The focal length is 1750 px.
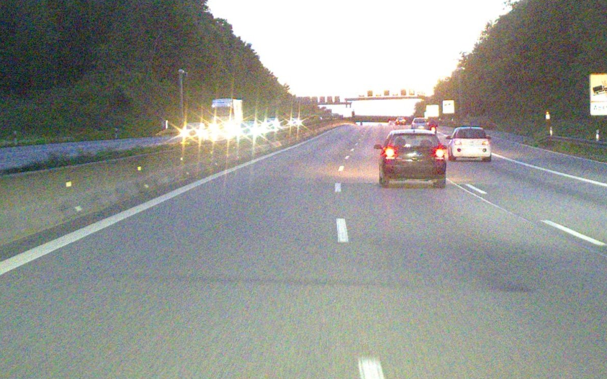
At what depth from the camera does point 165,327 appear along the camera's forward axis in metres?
13.3

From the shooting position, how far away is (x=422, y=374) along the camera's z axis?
35.9 ft

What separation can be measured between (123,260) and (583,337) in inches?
312

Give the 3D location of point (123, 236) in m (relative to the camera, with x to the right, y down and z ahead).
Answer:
(-2.44, 0.63, 23.85)

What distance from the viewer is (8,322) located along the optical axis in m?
13.6

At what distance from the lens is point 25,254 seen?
66.8ft

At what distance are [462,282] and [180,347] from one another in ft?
19.2

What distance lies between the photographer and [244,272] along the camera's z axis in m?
18.4

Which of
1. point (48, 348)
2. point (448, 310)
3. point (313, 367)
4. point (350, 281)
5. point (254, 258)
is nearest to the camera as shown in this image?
point (313, 367)

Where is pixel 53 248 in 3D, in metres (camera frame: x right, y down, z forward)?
(-3.04, 0.71, 21.44)

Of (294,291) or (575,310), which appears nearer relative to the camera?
(575,310)

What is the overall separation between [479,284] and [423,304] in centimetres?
215

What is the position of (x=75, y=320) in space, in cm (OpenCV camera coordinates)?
(-177, 101, 1369)

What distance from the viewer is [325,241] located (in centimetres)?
2340

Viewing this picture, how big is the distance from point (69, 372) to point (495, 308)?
202 inches

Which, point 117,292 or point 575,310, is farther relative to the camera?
point 117,292

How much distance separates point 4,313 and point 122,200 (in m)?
18.0

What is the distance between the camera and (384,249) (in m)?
21.9

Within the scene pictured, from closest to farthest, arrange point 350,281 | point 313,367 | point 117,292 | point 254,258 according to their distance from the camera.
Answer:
point 313,367, point 117,292, point 350,281, point 254,258

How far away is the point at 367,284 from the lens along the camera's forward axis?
17196mm

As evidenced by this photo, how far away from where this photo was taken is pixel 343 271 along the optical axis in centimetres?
1857

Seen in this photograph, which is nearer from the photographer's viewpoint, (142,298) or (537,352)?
(537,352)

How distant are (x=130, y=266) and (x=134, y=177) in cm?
1651
